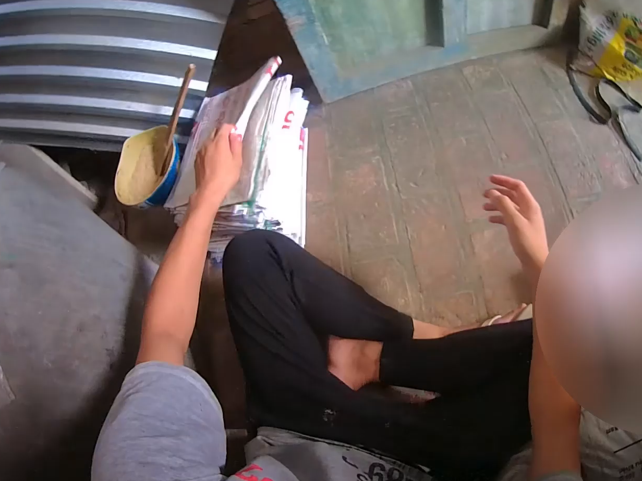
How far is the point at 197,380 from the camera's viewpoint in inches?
11.84

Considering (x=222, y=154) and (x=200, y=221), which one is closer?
(x=200, y=221)

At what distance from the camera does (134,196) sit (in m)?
0.787

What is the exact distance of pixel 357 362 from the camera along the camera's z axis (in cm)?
52.6

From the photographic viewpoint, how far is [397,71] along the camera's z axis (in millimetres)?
753

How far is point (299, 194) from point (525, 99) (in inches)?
25.29

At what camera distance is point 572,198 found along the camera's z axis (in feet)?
1.793

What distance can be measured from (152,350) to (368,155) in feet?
2.048

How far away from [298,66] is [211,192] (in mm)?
573

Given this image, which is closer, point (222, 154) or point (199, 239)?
point (199, 239)

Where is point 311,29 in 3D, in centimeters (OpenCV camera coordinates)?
(-3.5, -46.1, 59.6)

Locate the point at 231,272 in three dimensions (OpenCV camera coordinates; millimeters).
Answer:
(-152, 54, 525)

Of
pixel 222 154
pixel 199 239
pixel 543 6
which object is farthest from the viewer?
pixel 543 6

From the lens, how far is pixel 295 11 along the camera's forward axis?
53.7 cm

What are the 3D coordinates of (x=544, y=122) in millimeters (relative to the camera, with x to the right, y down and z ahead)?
(551, -295, 618)

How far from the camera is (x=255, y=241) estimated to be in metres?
0.537

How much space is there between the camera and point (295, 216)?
73.6 centimetres

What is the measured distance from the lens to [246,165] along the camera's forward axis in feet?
2.016

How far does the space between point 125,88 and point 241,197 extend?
0.527m

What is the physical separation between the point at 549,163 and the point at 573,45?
459 millimetres

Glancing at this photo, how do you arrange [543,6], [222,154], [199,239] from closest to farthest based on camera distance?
[199,239]
[222,154]
[543,6]

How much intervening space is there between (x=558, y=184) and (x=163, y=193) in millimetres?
929
